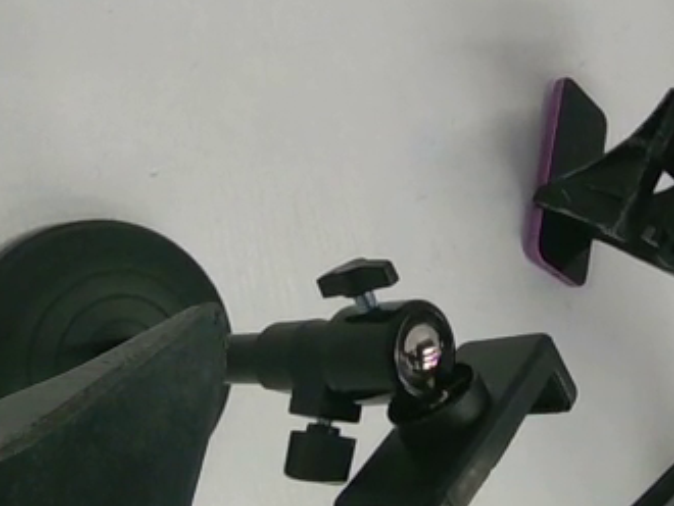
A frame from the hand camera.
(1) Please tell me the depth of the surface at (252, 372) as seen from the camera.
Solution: 250 millimeters.
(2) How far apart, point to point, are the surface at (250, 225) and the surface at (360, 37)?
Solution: 135 millimeters.
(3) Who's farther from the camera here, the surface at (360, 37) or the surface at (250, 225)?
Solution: The surface at (360, 37).
